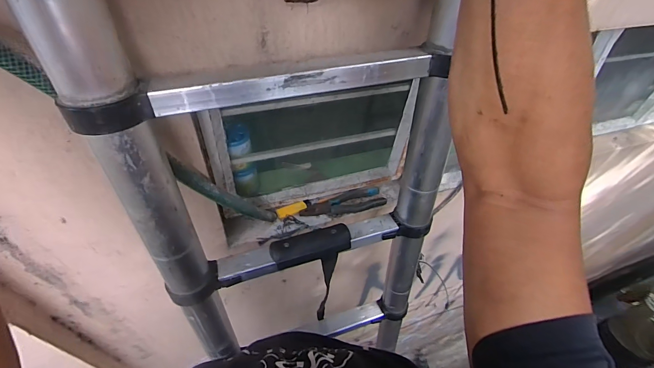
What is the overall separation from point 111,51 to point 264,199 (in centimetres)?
46.3

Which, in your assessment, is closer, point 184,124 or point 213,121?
point 184,124

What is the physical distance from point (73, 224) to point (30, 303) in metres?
0.207

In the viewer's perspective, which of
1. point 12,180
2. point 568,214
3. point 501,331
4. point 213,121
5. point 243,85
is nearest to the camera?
point 501,331

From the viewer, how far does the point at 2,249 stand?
0.461 meters

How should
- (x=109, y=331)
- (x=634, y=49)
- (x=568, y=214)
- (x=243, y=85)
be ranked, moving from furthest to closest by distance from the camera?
(x=634, y=49) → (x=109, y=331) → (x=243, y=85) → (x=568, y=214)

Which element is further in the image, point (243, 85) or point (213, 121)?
point (213, 121)

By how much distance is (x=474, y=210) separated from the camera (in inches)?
11.24

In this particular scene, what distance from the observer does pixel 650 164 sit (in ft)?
3.904

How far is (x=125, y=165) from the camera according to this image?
1.047 ft

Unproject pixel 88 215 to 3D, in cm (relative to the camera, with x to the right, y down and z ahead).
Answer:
(-35.9, 4.7, 47.7)

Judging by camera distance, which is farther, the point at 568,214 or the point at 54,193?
the point at 54,193

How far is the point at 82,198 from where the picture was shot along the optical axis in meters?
0.454

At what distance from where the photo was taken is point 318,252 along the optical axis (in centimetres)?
53.4

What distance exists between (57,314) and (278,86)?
634 millimetres

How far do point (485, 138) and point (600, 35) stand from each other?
0.724 meters

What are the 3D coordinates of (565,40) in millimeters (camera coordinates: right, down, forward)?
(140, -84, 186)

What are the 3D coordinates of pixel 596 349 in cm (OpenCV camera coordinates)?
(17.9, 10.9, 21.0)

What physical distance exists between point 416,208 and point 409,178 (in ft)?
0.192

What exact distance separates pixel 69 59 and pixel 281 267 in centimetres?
37.2

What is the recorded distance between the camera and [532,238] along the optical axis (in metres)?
0.230

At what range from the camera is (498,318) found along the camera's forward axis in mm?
224

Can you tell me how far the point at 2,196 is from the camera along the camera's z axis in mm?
409
